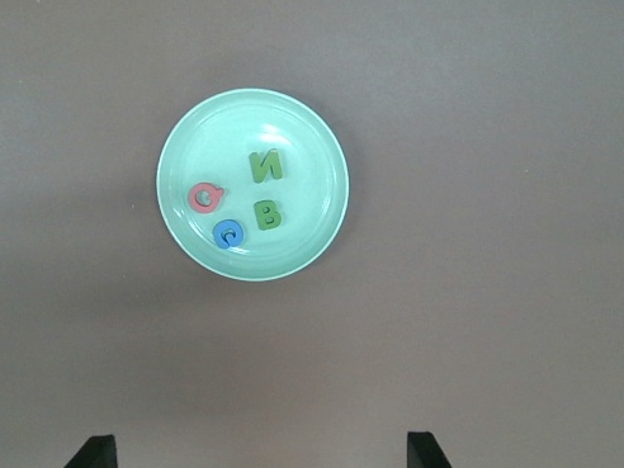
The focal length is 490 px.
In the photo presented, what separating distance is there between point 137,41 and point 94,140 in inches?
4.36

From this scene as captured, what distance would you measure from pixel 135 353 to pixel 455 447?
0.41m

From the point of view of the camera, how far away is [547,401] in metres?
0.60

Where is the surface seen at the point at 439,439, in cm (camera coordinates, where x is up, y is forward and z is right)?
(-25.8, 60.6, 16.0)

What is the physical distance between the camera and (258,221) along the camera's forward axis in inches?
20.89

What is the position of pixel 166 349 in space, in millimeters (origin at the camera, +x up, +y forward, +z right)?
(-137, 570, -173)

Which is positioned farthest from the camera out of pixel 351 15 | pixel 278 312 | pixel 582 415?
pixel 582 415

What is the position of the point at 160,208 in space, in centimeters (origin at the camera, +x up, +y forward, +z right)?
(2.7, 53.3, -16.6)

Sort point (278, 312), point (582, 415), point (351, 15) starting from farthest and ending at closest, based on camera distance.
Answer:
point (582, 415), point (278, 312), point (351, 15)

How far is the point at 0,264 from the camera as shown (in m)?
0.54

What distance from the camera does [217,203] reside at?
0.53 meters

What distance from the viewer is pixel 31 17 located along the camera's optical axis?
48.8 centimetres

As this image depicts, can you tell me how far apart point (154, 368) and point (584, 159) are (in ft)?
1.76

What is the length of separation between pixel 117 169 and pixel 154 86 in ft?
0.31

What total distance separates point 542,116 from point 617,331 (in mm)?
271

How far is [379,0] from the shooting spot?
494mm

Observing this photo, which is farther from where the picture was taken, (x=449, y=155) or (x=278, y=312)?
(x=278, y=312)

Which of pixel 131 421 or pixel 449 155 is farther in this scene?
pixel 131 421

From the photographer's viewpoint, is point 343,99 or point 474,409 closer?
point 343,99

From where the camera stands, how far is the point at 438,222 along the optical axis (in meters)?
0.55

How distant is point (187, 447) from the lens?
600 millimetres

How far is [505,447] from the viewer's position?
0.61 meters

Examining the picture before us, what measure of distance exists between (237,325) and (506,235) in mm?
319
